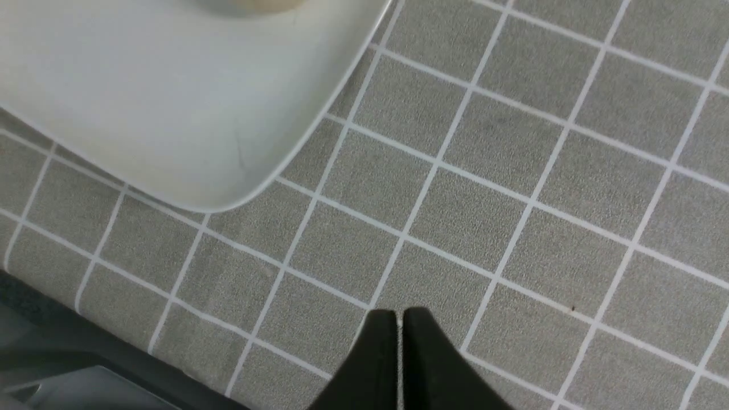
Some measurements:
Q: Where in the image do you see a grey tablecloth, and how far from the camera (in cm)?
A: (512, 199), 25 cm
